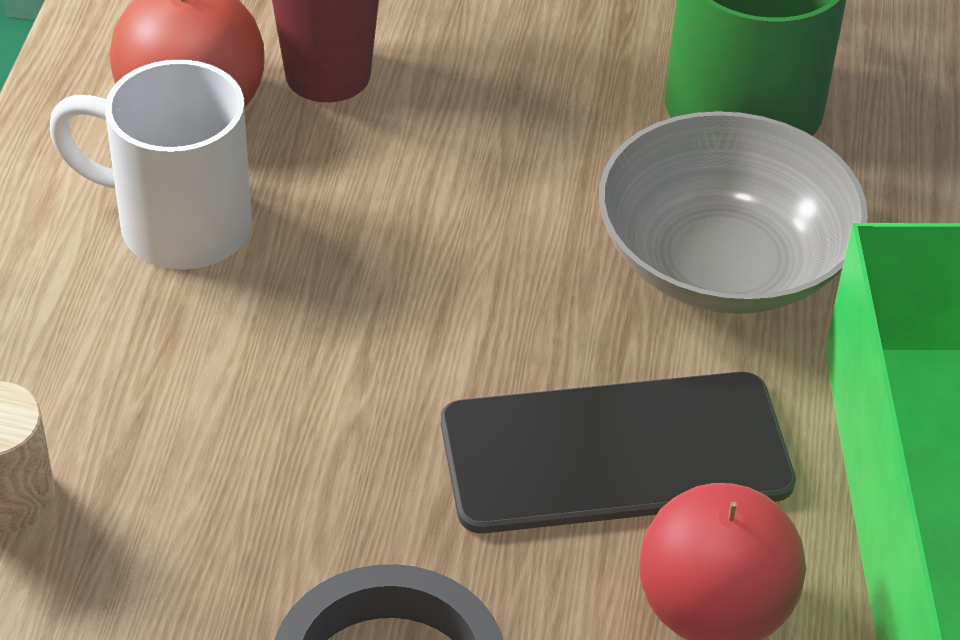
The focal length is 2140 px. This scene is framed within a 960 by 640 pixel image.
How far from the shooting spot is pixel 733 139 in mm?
1118

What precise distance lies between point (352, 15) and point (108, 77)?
0.151 meters

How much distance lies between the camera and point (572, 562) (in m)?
0.966

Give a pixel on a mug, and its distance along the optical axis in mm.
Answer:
[170, 185], 1041 mm

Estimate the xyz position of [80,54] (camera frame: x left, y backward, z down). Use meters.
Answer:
(0.223, -1.195, -0.148)

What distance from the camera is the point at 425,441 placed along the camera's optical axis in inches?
39.83

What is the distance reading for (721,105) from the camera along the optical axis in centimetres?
113.2

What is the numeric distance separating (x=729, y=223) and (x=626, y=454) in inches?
6.73

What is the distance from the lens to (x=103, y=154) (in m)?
1.140

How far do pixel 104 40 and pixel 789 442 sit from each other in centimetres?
45.7

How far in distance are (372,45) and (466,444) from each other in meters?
0.270

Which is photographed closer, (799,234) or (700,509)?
(700,509)

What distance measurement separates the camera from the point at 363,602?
931mm

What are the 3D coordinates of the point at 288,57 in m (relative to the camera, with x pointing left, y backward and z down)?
(0.104, -1.159, -0.142)

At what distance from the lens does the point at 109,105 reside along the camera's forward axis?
1046mm

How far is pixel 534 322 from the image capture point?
106.6 cm

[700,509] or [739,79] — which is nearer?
[700,509]

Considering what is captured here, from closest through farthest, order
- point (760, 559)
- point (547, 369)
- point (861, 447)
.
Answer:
point (760, 559) < point (861, 447) < point (547, 369)
